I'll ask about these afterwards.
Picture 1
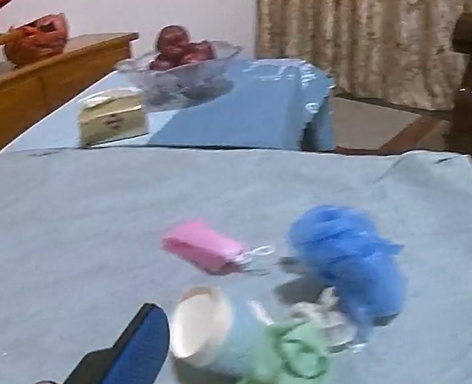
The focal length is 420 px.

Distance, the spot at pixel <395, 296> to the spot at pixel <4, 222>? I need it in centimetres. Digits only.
46.9
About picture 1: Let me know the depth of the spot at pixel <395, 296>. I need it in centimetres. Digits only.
27.4
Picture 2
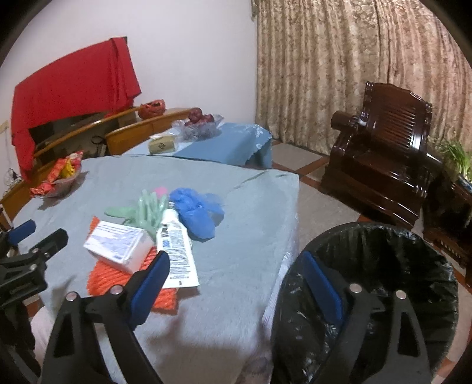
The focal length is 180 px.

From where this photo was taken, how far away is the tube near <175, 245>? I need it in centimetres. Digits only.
23.2
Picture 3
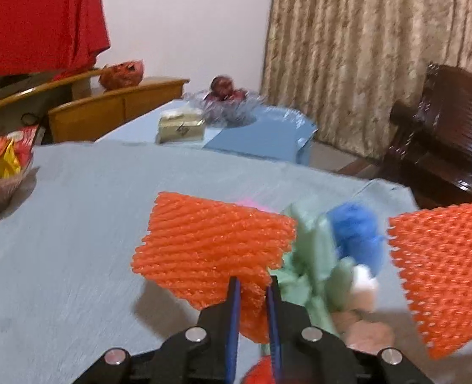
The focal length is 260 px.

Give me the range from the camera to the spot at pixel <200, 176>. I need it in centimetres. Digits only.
48.1
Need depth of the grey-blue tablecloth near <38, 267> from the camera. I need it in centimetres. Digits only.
26.7
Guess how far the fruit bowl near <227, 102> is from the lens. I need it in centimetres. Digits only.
73.4
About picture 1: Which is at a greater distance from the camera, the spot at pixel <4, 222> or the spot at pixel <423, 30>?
spot at pixel <423, 30>
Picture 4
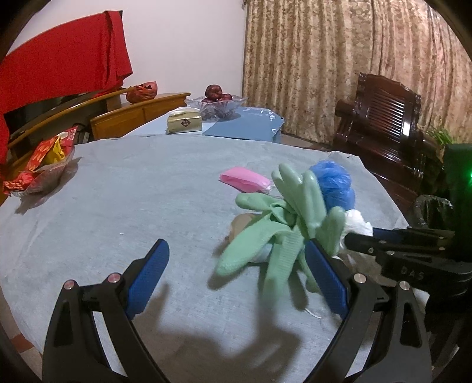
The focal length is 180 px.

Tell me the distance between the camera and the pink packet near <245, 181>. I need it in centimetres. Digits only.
28.6
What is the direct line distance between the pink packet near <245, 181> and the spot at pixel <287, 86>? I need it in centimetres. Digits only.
214.3
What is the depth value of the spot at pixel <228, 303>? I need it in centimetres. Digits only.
14.9
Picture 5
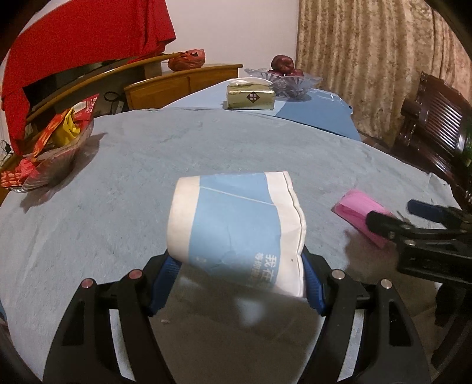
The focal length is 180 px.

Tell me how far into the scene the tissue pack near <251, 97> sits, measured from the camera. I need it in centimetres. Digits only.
38.6
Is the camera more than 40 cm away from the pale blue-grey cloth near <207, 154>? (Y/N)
N.
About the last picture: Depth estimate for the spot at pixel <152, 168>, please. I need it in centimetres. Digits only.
24.0
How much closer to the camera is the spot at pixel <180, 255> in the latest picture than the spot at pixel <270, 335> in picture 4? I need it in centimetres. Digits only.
4.2
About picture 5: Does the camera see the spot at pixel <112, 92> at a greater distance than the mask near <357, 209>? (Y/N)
Y.
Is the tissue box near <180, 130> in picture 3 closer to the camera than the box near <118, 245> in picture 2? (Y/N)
N.
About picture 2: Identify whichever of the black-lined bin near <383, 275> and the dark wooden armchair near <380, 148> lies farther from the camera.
dark wooden armchair
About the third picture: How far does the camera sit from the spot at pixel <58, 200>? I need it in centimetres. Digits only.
41.0
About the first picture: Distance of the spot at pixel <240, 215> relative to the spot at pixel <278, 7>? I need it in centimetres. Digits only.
231.4
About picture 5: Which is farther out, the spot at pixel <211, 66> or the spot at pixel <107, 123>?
spot at pixel <211, 66>
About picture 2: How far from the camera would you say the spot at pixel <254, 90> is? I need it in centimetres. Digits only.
223.9
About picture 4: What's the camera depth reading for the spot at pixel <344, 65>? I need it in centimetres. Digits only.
131.2
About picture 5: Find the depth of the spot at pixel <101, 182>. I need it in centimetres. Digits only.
22.3
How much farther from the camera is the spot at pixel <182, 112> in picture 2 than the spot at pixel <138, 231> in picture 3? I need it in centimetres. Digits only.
104.6
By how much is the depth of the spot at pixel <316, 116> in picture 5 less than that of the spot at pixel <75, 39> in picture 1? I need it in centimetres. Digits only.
117.0
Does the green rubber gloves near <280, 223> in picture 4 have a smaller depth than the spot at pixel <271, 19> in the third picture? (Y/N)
Y.
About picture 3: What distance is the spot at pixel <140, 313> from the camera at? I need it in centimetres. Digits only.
23.1
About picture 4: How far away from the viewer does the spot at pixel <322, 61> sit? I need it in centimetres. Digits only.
146.9
